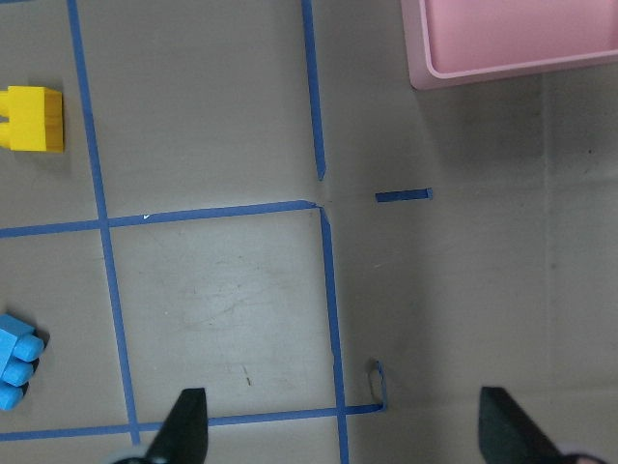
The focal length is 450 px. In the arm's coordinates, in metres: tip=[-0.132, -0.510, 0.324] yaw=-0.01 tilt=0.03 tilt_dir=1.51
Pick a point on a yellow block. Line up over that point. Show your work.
Yellow block: pixel (34, 117)
Spot straight below the gripper: (325, 261)
Gap right in the image ≈ -0.287 m
Gap up in the image ≈ 0.156 m
Image right, in the arm's axes = (cos(yaw), sin(yaw)) = (cos(-0.01), sin(-0.01)) = (1.000, -0.010)
Image up, in the arm's axes = (-sin(yaw), cos(yaw)) = (0.010, 1.000)
Move = gap right × image right + gap up × image up = -0.287 × (1.000, -0.010) + 0.156 × (0.010, 1.000) = (-0.285, 0.159) m
New position = tip + move = (-0.132, -0.510) + (-0.285, 0.159) = (-0.417, -0.351) m
Length of the move = √((-0.285)² + 0.159²) = 0.326 m
Lined up before moving (within 0.02 m)? 0.326 ≥ 0.02, so no
